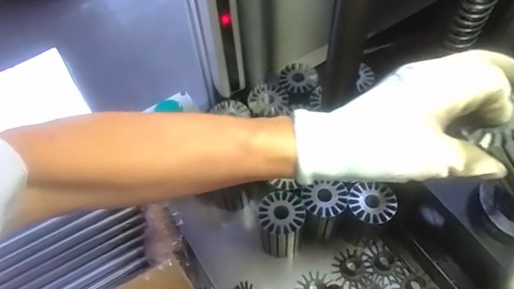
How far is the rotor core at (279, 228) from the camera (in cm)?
51.3
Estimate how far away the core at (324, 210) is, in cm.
51.6
